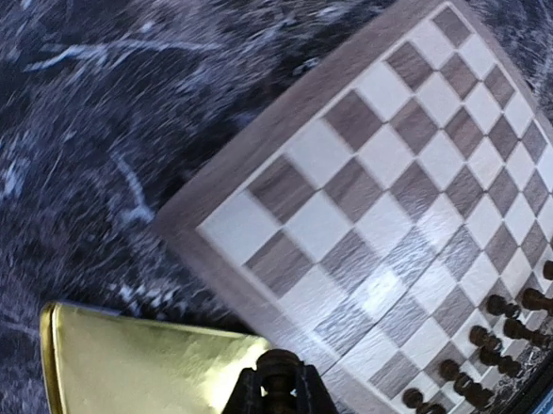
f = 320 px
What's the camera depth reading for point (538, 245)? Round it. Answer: 21 cm
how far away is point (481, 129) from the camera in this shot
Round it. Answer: 20 cm
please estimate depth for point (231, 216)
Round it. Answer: 18 cm
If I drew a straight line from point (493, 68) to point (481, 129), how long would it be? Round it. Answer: 6 cm
